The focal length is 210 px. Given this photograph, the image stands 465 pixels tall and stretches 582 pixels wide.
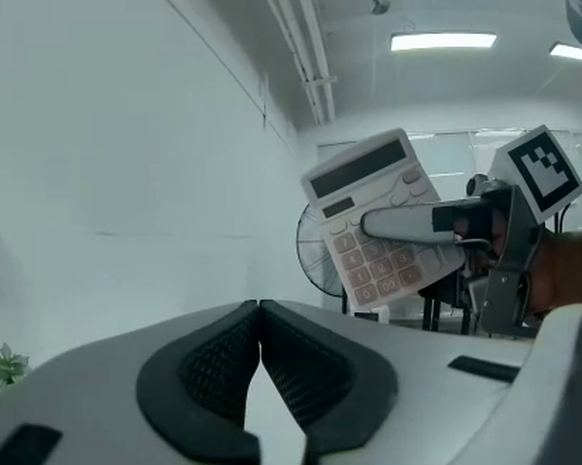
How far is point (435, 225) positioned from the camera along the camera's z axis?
0.157 metres

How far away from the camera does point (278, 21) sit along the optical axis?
1151 mm

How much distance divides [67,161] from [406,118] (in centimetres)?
325.9

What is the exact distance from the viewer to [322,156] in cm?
270.5

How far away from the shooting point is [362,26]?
5.909 feet

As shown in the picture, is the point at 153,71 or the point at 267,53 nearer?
the point at 153,71

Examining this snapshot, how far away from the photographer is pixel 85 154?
1.278 ft

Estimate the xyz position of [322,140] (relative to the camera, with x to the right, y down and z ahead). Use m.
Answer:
(0.451, -1.208, 2.694)

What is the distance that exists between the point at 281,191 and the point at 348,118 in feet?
5.115

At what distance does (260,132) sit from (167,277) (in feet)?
4.308

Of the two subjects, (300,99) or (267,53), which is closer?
(267,53)

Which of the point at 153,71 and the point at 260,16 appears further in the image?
the point at 260,16

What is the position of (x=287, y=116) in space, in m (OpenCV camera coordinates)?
(-0.009, -1.389, 2.344)

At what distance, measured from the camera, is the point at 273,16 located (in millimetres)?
1543

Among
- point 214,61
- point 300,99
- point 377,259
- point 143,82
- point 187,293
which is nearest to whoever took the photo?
point 377,259

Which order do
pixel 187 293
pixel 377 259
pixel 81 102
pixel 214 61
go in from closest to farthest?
pixel 377 259 → pixel 81 102 → pixel 187 293 → pixel 214 61

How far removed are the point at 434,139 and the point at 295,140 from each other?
1.810 meters

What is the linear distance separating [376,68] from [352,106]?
25.88 inches

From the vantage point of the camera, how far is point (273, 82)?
75.52 inches

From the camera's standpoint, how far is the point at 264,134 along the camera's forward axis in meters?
1.645

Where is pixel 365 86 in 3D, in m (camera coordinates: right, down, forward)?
(1.111, -1.975, 2.550)

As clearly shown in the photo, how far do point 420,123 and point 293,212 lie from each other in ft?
6.706

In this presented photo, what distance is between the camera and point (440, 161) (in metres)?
2.378
